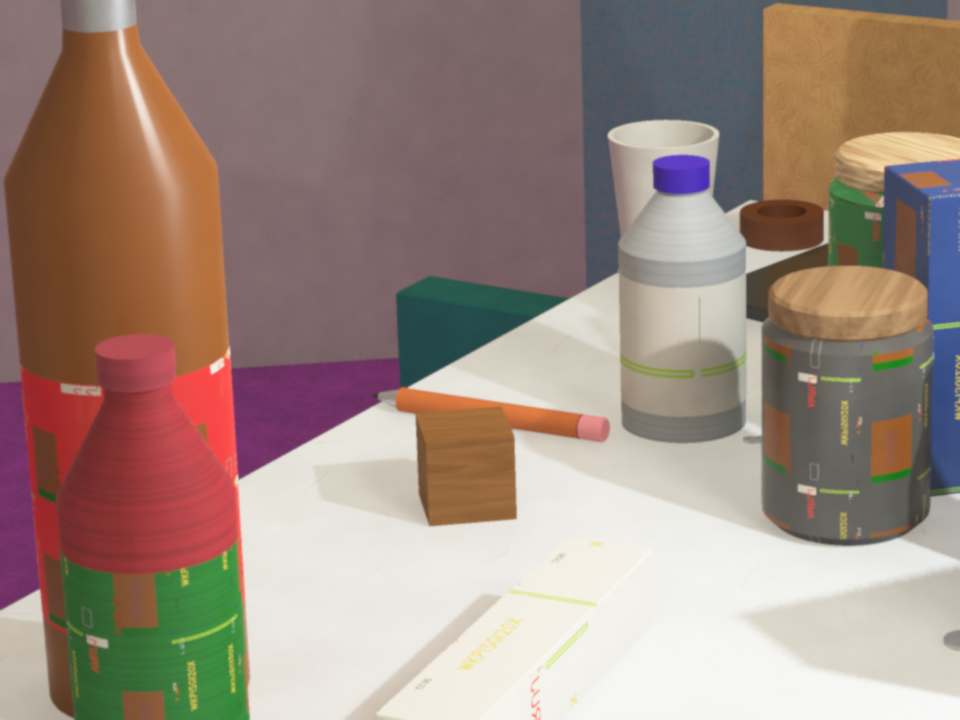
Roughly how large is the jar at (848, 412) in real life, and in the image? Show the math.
Actual size ≈ 13.6 cm
Edges: (848, 266), (848, 545)
Size in pixels = 545 − 266 = 279 px
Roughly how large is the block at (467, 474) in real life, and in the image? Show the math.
Actual size ≈ 5.9 cm
Edges: (462, 409), (471, 522)
Size in pixels = √((471 − 462)² + (522 − 409)²) = 113 px
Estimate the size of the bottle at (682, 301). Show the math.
Actual size ≈ 15.1 cm
Edges: (682, 155), (682, 442)
Size in pixels = 442 − 155 = 287 px
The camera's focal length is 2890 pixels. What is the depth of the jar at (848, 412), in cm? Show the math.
Distance from the camera = focal length × actual size / size in pixels = 2890 × 13.6 / 279 = 140.9 cm
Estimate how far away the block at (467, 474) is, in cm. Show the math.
Distance from the camera = focal length × actual size / size in pixels = 2890 × 5.9 / 113 = 150.9 cm
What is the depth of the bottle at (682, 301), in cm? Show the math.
Distance from the camera = focal length × actual size / size in pixels = 2890 × 15.1 / 287 = 152.1 cm
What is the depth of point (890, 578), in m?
1.35
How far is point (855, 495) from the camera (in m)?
1.38
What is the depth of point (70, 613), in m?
1.11
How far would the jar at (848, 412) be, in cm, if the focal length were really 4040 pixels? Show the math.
Distance from the camera = focal length × actual size / size in pixels = 4040 × 13.6 / 279 = 196.9 cm
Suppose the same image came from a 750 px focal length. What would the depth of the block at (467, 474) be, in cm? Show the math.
Distance from the camera = focal length × actual size / size in pixels = 750 × 5.9 / 113 = 39.2 cm
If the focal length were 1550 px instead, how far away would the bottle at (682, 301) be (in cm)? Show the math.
Distance from the camera = focal length × actual size / size in pixels = 1550 × 15.1 / 287 = 81.6 cm
